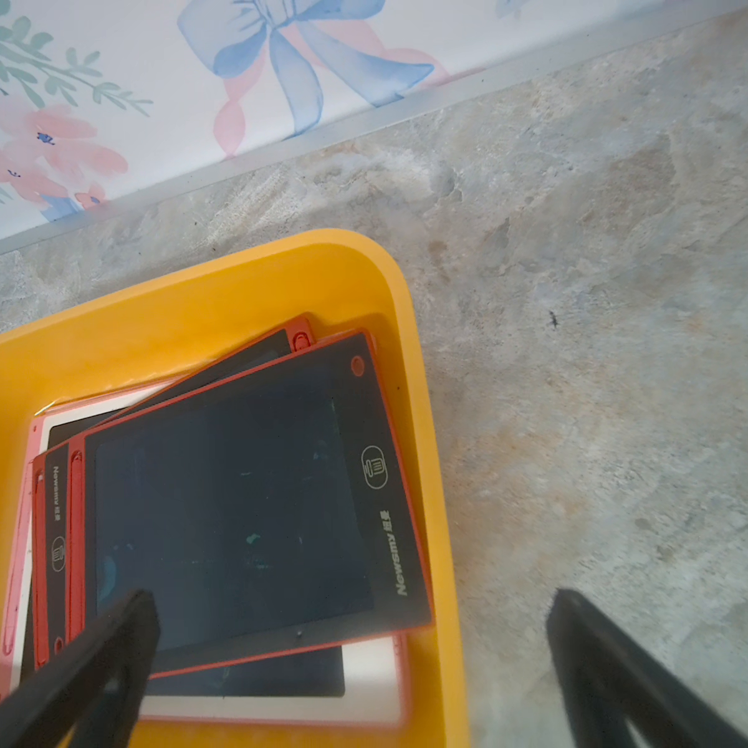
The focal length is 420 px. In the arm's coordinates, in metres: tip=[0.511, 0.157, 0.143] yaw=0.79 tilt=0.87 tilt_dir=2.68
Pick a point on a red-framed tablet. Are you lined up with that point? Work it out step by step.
Red-framed tablet: pixel (260, 463)
Where the gripper would land if lowered vertically: (453, 573)
Gap right in the image ≈ -0.097 m
Gap up in the image ≈ 0.051 m
Image right, in the arm's axes = (cos(yaw), sin(yaw)) = (cos(0.79), sin(0.79)) = (0.704, 0.710)
Image up, in the arm's axes = (-sin(yaw), cos(yaw)) = (-0.710, 0.704)
Move = gap right × image right + gap up × image up = -0.097 × (0.704, 0.710) + 0.051 × (-0.710, 0.704) = (-0.104, -0.033) m
Target = tip + move = (0.511, 0.157) + (-0.104, -0.033) = (0.407, 0.124) m
Distance to move = √((-0.104)² + (-0.033)²) = 0.109 m
Lined up (within 0.02 m)? 0.109 ≥ 0.02, so no
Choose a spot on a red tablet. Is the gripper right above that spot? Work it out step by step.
Red tablet: pixel (290, 338)
Where the gripper would land if lowered vertically: (453, 573)
Gap right in the image ≈ -0.082 m
Gap up in the image ≈ 0.118 m
Image right, in the arm's axes = (cos(yaw), sin(yaw)) = (cos(0.79), sin(0.79)) = (0.704, 0.710)
Image up, in the arm's axes = (-sin(yaw), cos(yaw)) = (-0.710, 0.704)
Move = gap right × image right + gap up × image up = -0.082 × (0.704, 0.710) + 0.118 × (-0.710, 0.704) = (-0.142, 0.025) m
Target = tip + move = (0.511, 0.157) + (-0.142, 0.025) = (0.369, 0.182) m
Distance to move = √((-0.142)² + 0.025²) = 0.144 m
Lined up (within 0.02 m)? 0.144 ≥ 0.02, so no
